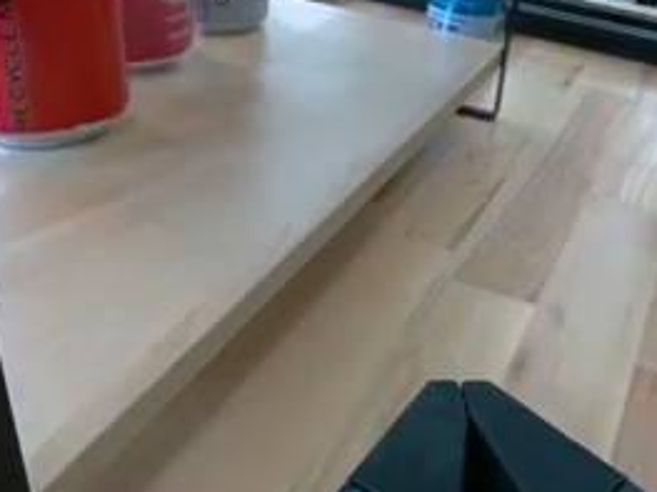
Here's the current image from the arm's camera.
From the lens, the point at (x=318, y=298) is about 32.8 cm away.
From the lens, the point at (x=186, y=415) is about 26.7 cm away.
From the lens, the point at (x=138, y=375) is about 21.7 cm away.
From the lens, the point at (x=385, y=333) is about 31.1 cm away.
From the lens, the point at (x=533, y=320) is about 32.5 cm away.
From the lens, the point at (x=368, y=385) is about 28.4 cm away.
